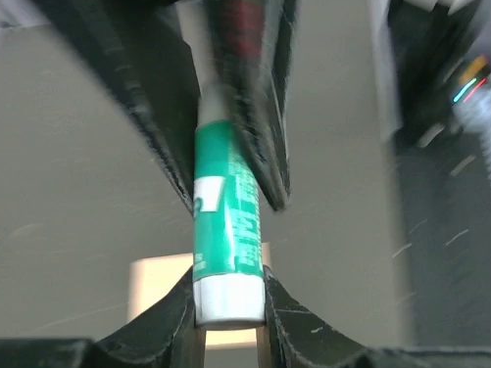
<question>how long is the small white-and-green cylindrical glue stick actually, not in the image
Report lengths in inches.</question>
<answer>2.5 inches</answer>
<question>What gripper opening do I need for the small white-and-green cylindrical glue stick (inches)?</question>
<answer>0.7 inches</answer>
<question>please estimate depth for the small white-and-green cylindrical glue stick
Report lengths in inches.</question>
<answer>4.2 inches</answer>
